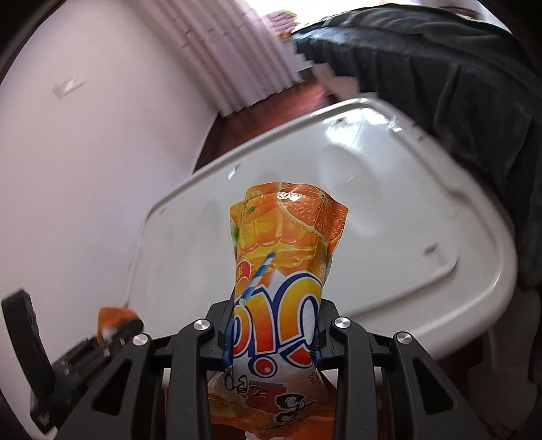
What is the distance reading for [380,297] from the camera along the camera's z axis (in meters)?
0.168

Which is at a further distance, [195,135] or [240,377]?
[195,135]

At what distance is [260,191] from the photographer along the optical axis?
0.108m

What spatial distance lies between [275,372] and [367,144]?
0.321 metres

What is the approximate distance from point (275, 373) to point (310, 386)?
0.016 m

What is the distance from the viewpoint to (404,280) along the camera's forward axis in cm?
16.5

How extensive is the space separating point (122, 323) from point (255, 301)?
178 millimetres

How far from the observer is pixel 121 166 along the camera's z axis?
2.219ft

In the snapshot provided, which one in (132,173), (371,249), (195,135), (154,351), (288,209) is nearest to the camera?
(154,351)

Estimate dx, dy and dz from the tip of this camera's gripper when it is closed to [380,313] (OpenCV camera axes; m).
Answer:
(0.096, 0.035, 0.032)

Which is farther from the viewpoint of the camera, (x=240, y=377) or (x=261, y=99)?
(x=261, y=99)

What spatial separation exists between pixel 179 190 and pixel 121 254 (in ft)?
1.265

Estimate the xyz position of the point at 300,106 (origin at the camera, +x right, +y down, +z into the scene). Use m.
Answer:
(0.196, -0.916, 1.270)

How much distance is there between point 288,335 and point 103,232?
77.1cm

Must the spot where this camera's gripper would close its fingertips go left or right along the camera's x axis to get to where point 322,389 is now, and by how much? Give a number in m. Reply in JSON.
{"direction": "right", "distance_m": 0.020}

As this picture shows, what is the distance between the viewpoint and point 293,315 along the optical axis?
0.076 meters

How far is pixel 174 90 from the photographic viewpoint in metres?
1.144

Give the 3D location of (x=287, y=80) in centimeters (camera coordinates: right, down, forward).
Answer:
(12.4, -140.2, 150.3)

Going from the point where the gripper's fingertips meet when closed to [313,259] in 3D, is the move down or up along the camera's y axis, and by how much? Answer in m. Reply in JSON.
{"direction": "up", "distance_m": 0.026}

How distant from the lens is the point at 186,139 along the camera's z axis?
1.196 m

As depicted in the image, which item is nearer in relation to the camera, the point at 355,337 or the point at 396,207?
the point at 355,337

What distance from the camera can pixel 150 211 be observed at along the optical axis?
503 millimetres

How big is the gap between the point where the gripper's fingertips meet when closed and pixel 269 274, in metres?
0.049

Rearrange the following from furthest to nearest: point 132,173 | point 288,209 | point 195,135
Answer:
1. point 195,135
2. point 132,173
3. point 288,209

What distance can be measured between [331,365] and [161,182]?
1.071 m

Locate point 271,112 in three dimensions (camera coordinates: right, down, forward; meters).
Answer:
(-0.012, -0.951, 1.417)

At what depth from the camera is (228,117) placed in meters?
1.773
